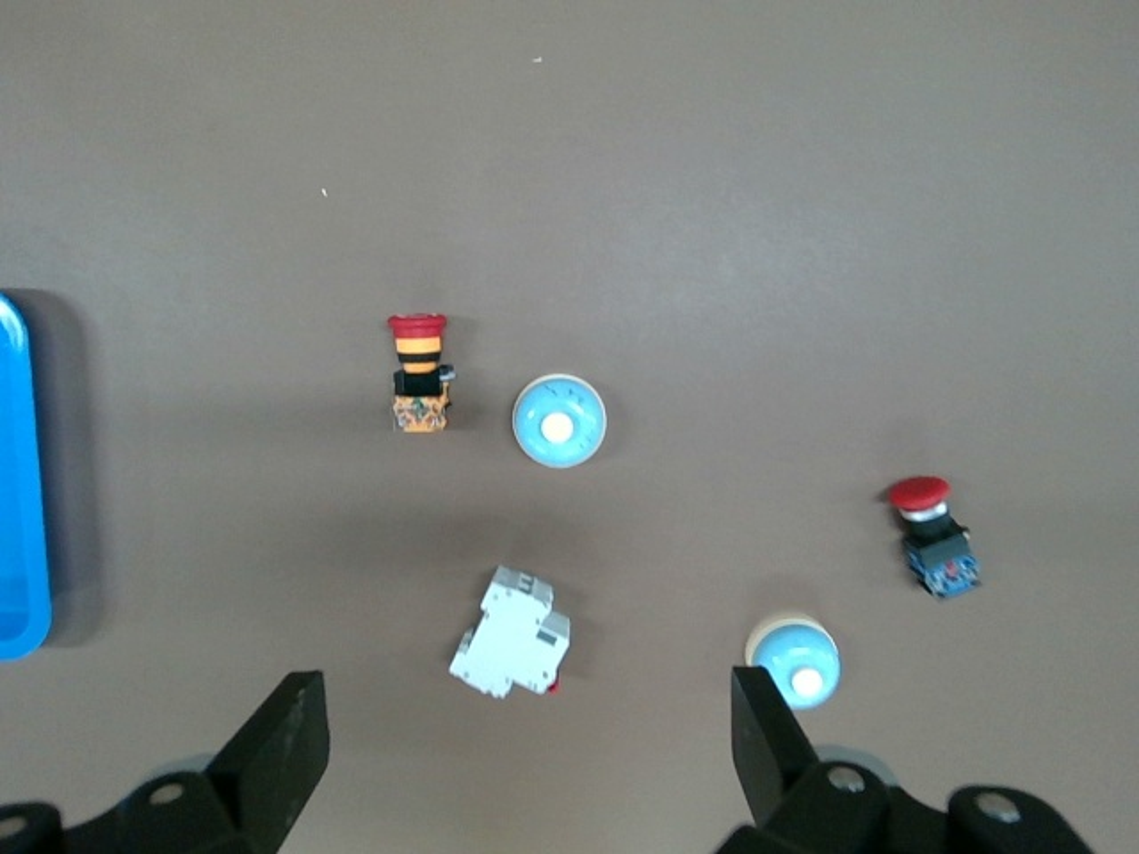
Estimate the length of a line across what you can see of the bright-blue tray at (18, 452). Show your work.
True size ≈ 23.3 cm
Opposite edges: (25, 324), (25, 653)
Size in the image = 653 - 324 = 329 px
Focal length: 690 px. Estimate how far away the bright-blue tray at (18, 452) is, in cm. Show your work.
Distance = focal length * true size / size in the image = 690 * 23.3 / 329 = 48.9 cm
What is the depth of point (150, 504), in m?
0.499
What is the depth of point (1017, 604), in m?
0.491
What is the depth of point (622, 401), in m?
0.478
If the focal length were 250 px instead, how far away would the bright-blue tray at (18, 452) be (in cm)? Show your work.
Distance = focal length * true size / size in the image = 250 * 23.3 / 329 = 17.7 cm
